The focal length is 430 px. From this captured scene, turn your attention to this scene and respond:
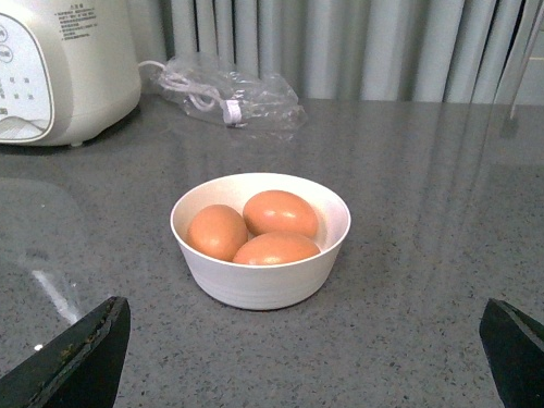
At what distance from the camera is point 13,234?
1.147ft

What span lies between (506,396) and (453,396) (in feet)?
0.500

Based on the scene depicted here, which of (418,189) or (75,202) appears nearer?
(75,202)

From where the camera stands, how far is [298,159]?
1.618 feet

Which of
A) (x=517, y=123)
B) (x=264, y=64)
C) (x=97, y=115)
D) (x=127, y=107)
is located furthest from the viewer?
(x=264, y=64)

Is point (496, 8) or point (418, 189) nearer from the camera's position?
point (418, 189)

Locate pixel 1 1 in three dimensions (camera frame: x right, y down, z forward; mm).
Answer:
(-256, -192, 405)

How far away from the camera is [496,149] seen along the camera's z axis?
20.87 inches

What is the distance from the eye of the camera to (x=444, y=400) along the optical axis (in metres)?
0.221

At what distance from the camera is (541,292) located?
29.8cm

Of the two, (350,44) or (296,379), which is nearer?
(296,379)

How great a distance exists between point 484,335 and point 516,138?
54.2 centimetres

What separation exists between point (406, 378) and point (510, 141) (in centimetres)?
42.9

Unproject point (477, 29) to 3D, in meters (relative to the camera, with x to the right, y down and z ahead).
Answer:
(0.299, -0.254, 0.639)

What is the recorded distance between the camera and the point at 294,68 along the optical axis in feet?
2.322

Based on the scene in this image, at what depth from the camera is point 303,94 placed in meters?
0.731

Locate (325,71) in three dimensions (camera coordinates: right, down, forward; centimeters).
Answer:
(8.6, -21.3, 70.0)

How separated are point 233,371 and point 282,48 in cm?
55.7

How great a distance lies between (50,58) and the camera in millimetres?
428

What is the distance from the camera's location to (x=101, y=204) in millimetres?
397

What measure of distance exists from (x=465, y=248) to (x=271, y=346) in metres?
0.184

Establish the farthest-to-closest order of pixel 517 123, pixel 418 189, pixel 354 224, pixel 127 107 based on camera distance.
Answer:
pixel 517 123, pixel 127 107, pixel 418 189, pixel 354 224

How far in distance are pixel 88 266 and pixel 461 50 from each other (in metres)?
0.615
